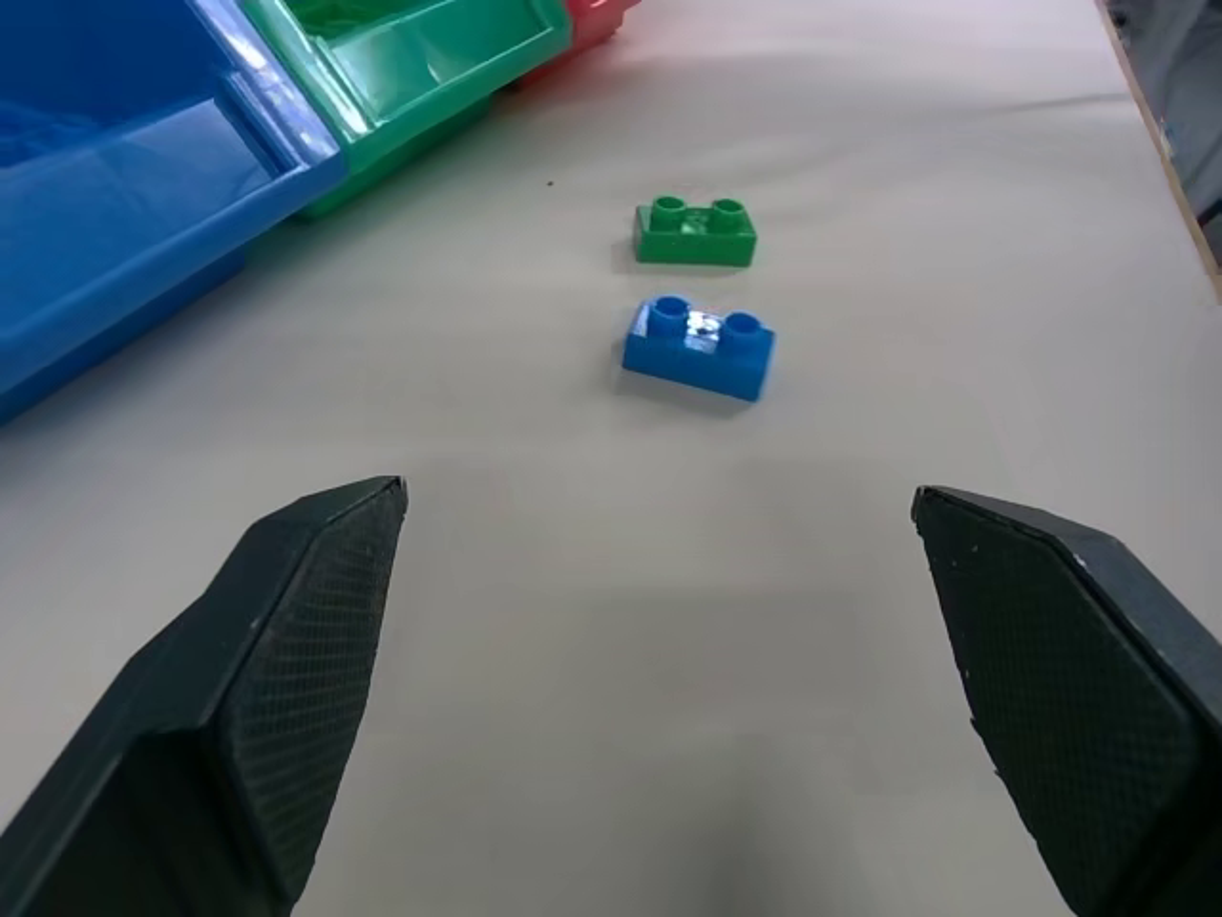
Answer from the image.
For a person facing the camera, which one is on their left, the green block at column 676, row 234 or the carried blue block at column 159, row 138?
the green block
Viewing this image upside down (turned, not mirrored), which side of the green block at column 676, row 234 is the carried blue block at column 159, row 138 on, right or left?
right
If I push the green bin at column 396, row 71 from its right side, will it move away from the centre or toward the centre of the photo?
away from the centre
